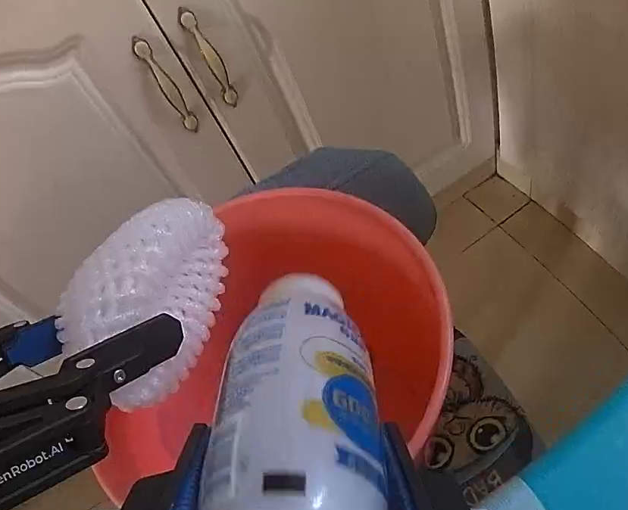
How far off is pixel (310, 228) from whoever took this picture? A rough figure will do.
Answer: 30 cm.
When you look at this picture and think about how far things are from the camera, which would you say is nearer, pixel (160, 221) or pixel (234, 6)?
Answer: Pixel (160, 221) is closer.
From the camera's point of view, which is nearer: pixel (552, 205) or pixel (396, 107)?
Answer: The closer one is pixel (396, 107).
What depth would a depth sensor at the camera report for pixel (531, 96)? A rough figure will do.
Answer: About 62 cm.
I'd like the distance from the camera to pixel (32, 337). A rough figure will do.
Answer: Approximately 18 cm.
